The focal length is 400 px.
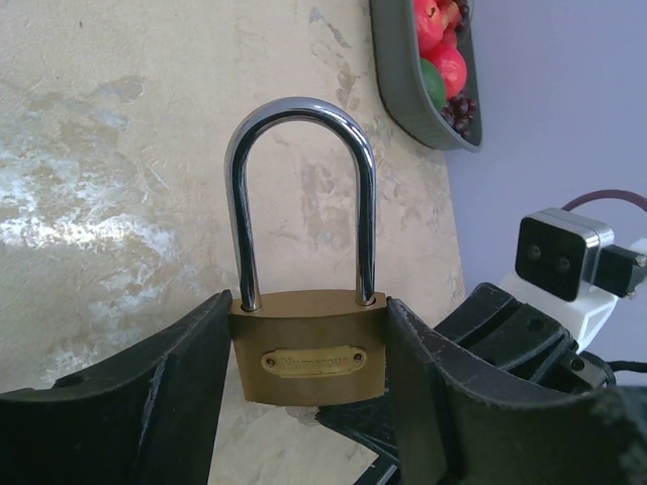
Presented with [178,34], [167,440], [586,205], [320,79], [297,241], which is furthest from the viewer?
[586,205]

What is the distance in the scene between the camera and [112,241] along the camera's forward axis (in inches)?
8.34

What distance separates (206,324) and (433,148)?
1.779 ft

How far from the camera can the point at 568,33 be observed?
592 mm

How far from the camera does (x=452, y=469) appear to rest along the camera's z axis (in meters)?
0.076

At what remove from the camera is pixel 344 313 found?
135 millimetres

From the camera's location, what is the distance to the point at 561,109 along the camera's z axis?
0.606 meters

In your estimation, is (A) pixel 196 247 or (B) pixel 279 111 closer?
(B) pixel 279 111

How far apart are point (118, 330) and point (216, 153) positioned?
5.26 inches

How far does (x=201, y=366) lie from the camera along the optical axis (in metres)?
0.115

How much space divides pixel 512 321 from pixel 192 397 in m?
0.156

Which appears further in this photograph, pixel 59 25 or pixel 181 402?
pixel 59 25

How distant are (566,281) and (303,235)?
202mm

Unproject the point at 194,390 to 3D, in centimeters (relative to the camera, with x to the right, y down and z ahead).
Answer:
(-3.8, 4.0, 10.9)

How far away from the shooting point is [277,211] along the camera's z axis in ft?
1.049

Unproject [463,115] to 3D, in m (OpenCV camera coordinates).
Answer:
(0.200, -0.195, 0.587)

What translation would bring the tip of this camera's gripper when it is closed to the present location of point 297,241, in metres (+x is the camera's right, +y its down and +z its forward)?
(-0.019, -0.027, 0.186)

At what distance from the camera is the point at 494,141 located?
0.665 m

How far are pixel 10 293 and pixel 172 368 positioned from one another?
133 mm

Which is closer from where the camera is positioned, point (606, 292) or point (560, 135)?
point (606, 292)

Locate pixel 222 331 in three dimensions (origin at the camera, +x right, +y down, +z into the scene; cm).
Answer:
(-3.7, 3.0, 13.7)

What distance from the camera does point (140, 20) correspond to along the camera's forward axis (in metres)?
0.240

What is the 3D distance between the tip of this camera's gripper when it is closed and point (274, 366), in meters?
0.023

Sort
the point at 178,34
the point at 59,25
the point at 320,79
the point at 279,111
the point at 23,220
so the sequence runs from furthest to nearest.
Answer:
the point at 320,79, the point at 178,34, the point at 59,25, the point at 23,220, the point at 279,111

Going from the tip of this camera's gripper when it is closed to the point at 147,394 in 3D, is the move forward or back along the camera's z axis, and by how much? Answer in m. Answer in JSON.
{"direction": "back", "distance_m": 0.068}

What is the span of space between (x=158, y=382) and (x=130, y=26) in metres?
0.235

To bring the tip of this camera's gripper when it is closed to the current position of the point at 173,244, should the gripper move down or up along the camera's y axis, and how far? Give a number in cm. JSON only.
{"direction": "up", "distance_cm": 2.5}
